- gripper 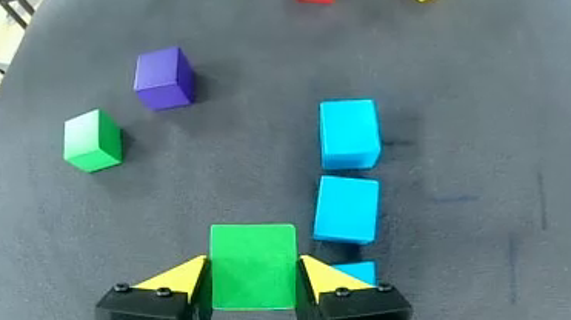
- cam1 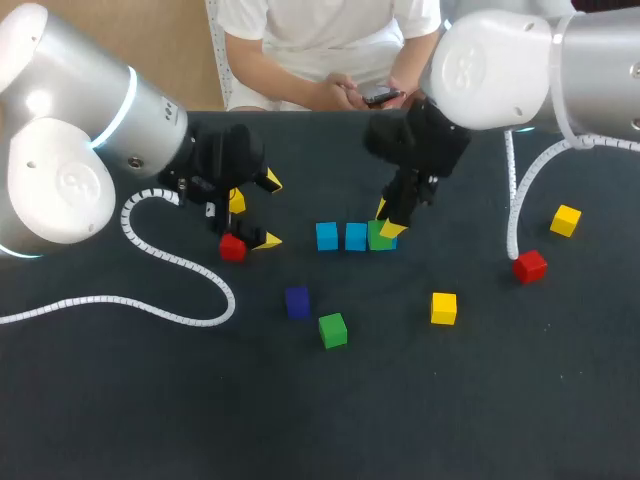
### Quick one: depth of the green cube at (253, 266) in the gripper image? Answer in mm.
97 mm

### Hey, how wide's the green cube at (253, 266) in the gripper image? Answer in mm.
27 mm

